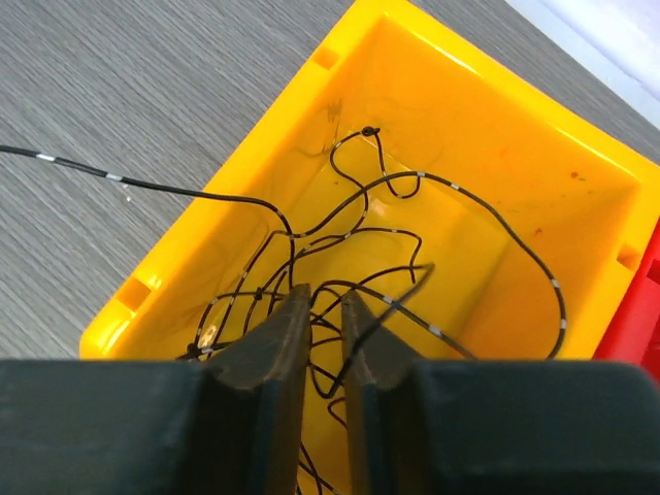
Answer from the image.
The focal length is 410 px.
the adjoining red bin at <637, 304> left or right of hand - right
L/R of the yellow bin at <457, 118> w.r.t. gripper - right
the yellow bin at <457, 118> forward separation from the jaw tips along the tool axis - 0.050 m
